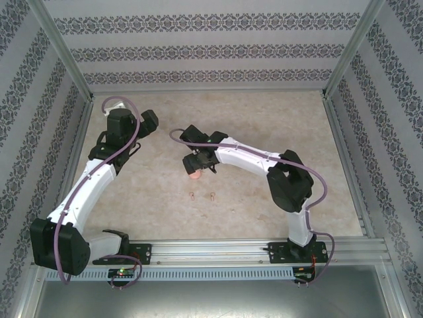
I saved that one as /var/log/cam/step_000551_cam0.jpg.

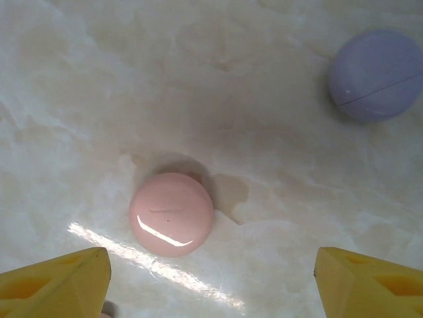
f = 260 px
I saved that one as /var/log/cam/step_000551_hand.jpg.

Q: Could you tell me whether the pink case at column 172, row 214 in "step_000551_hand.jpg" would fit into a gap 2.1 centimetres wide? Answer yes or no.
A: no
